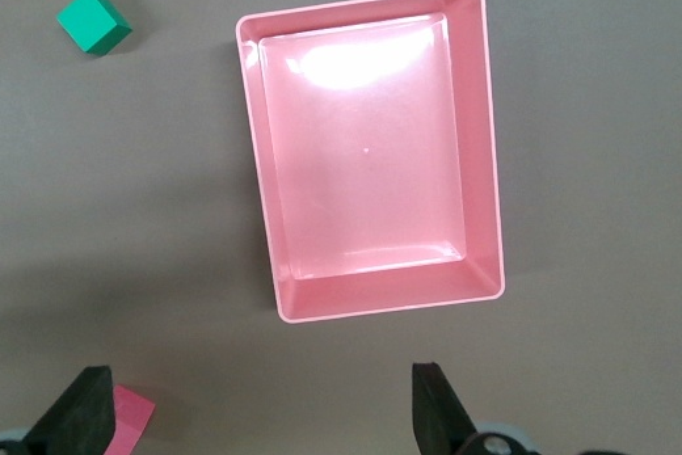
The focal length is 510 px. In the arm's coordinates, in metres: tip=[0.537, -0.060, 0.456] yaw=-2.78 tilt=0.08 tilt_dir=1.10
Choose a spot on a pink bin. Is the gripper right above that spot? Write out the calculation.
Pink bin: at (476, 133)
Where the gripper would land: (305, 172)
Error right in the image: about 0.186 m
Error up in the image: about 0.051 m
Image right, in the arm's axes = (cos(yaw), sin(yaw)) = (cos(-2.78), sin(-2.78)) = (-0.935, -0.354)
Image up, in the arm's axes = (-sin(yaw), cos(yaw)) = (0.354, -0.935)
Move = error right * image right + error up * image up = 0.186 * (-0.935, -0.354) + 0.051 * (0.354, -0.935) = (-0.156, -0.114) m
Target = tip + move = (0.537, -0.060) + (-0.156, -0.114) = (0.381, -0.174) m
Distance to move = sqrt((-0.156)^2 + (-0.114)^2) = 0.193 m
Lined up (within 0.02 m)? 0.193 >= 0.02, so no
